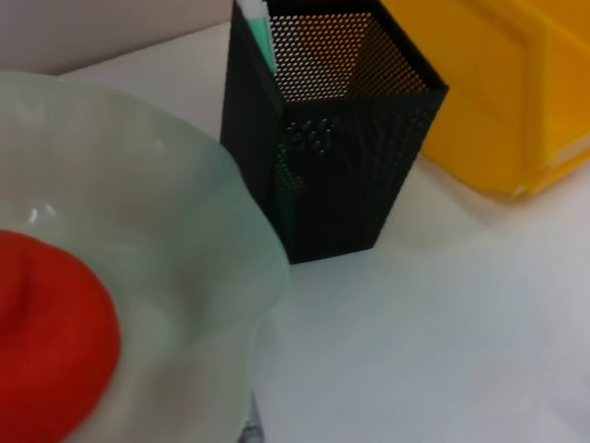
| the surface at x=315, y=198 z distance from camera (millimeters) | 258 |
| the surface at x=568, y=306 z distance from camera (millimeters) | 310 |
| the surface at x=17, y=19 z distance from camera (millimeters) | 320 |
